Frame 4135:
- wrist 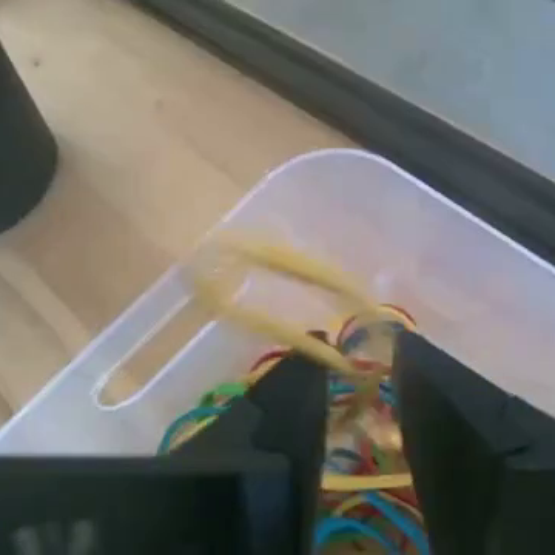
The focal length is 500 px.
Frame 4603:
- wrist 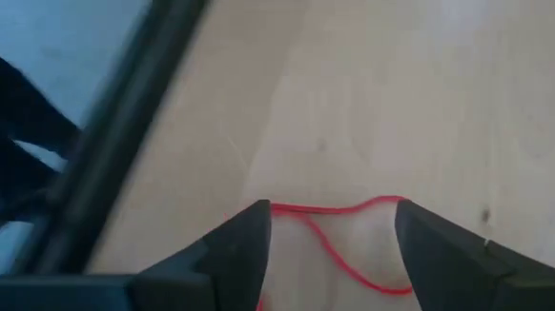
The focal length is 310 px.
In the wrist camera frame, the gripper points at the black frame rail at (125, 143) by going up.
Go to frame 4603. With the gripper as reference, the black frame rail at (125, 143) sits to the left.
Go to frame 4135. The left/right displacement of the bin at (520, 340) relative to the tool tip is 6.6 centimetres to the right.
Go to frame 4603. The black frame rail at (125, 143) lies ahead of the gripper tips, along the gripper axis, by 3.4 centimetres.
